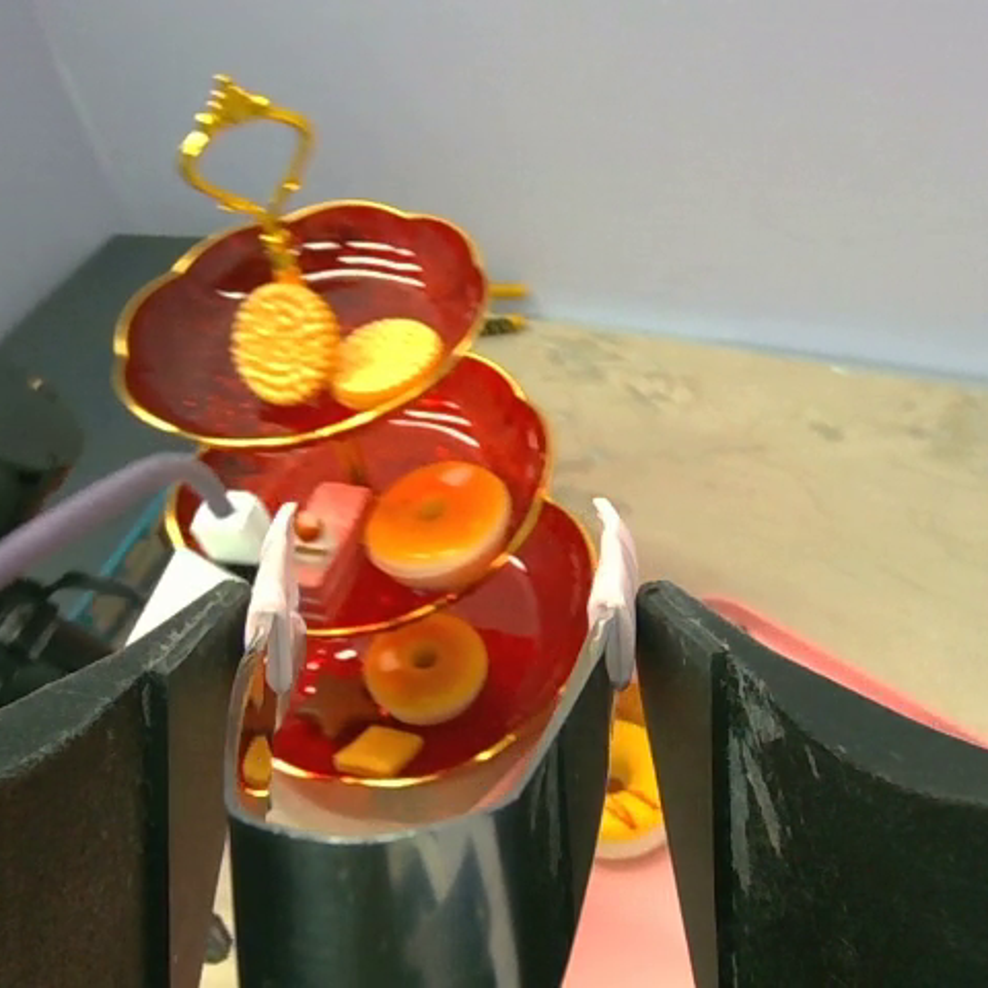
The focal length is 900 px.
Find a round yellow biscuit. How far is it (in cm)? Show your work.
Location: (392, 350)
Endpoints: (329, 386), (434, 334)
Span in the image = √((434 − 329)² + (386 − 334)²) = 117 px
True span ≈ 4.7 cm
Depth = focal length × true span / span in the image = 900 × 4.7 / 117 = 36.2 cm
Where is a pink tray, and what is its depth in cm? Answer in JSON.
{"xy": [628, 951], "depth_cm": 40.5}
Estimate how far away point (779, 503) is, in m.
0.571
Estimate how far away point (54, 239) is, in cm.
88.8
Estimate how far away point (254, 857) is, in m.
0.090
